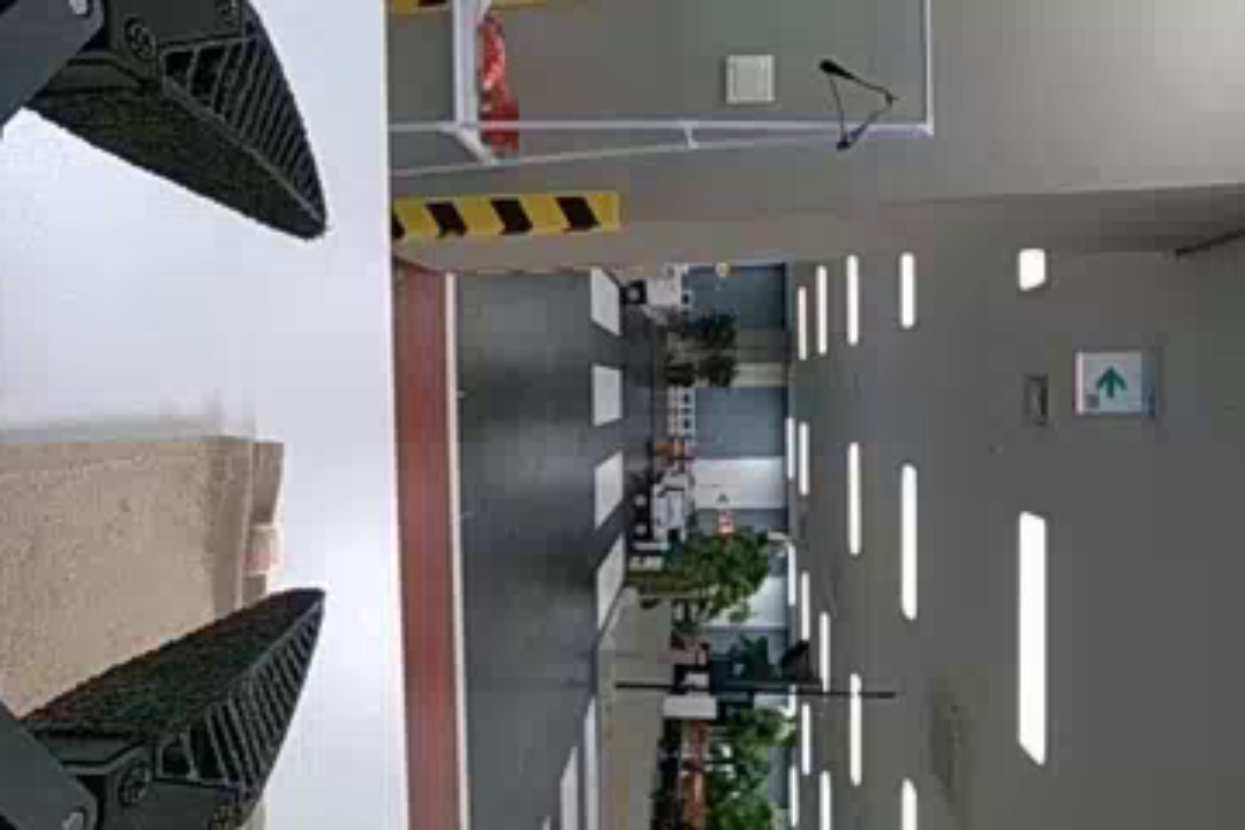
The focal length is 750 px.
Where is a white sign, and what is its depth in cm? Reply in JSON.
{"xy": [1111, 389], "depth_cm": 275.0}
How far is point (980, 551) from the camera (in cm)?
461.6
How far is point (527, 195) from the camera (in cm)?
207.1
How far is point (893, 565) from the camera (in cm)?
678.2
